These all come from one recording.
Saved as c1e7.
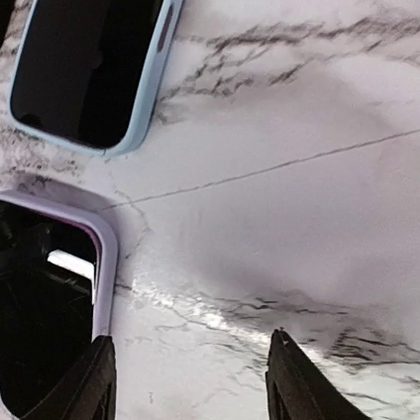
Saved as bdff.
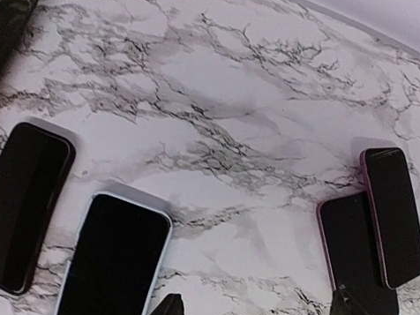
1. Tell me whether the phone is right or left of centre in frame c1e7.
left
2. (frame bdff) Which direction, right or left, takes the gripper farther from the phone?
left
